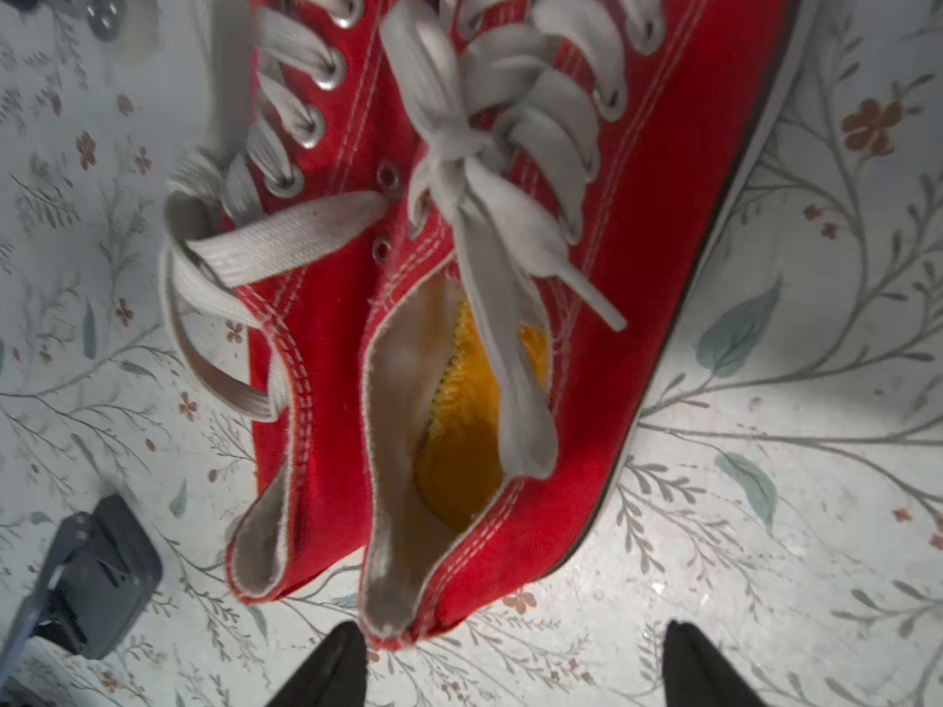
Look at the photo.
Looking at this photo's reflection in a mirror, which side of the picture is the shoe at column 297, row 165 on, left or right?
Right
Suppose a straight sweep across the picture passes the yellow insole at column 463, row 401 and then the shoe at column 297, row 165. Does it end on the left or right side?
Left
